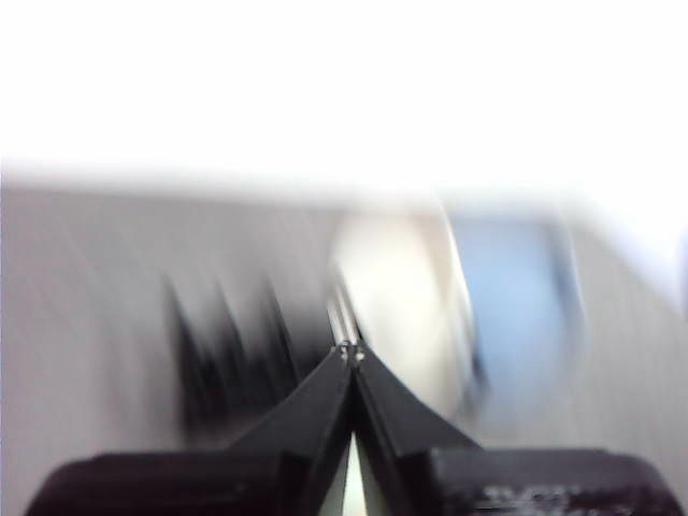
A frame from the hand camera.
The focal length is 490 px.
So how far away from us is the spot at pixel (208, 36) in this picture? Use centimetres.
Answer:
about 68.2 centimetres
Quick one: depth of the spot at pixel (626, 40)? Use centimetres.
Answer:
about 90.6 centimetres
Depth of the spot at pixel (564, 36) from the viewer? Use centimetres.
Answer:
about 86.5 centimetres
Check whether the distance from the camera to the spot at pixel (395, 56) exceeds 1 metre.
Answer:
nope
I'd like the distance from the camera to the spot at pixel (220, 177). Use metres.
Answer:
about 0.827 metres
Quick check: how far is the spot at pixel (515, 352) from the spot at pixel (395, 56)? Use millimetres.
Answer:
about 500 millimetres
